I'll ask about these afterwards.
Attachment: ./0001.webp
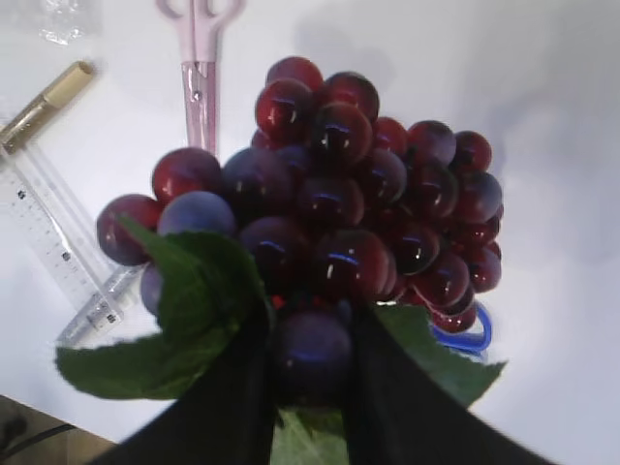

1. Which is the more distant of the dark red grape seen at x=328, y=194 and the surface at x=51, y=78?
surface at x=51, y=78
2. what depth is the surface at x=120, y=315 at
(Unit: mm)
320
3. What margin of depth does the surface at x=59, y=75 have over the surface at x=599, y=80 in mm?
86
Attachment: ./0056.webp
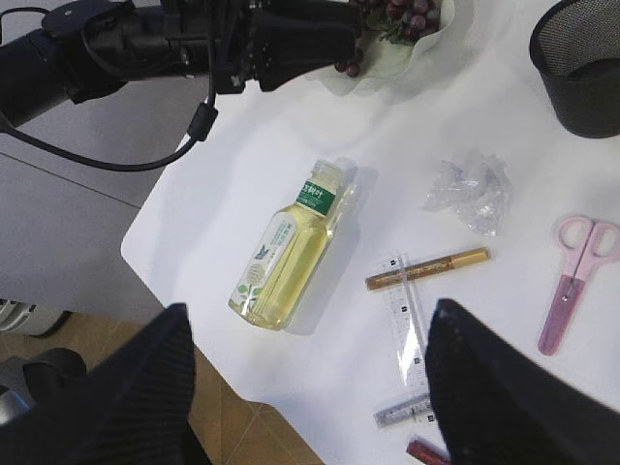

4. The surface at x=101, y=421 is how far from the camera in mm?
70
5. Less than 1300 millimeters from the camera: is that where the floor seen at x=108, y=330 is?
no
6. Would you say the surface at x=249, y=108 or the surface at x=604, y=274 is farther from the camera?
surface at x=249, y=108
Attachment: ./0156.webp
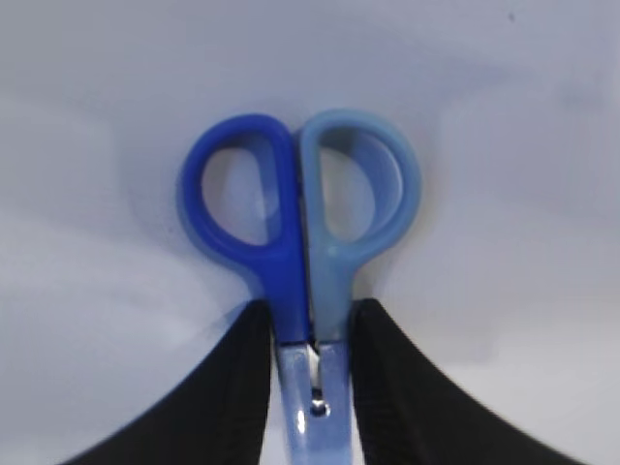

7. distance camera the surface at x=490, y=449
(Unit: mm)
61
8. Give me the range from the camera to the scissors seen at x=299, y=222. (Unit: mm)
107
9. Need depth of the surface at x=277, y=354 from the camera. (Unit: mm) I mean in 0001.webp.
88
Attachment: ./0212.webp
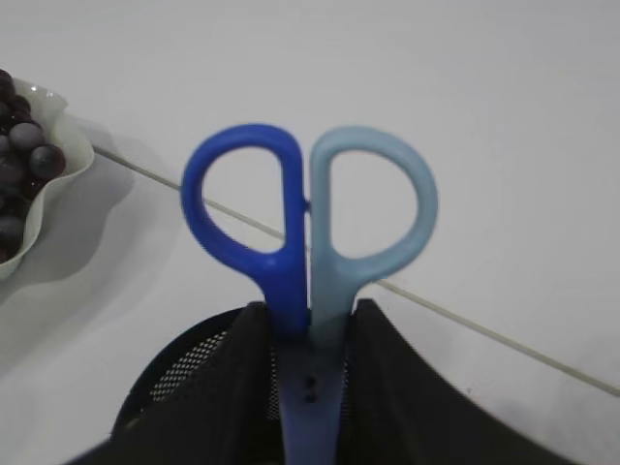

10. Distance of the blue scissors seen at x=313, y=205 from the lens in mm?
106
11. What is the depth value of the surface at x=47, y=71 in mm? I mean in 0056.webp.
345
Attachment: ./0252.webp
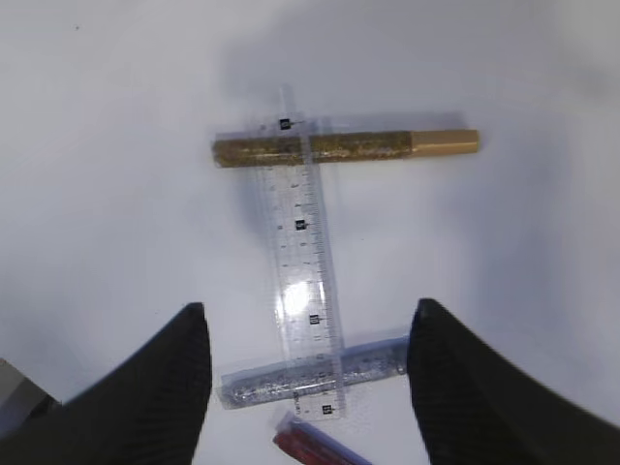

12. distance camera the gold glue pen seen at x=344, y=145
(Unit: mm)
232
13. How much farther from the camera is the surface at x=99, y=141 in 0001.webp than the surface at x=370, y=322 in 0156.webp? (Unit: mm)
205
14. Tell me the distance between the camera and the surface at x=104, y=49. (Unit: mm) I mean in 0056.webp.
345
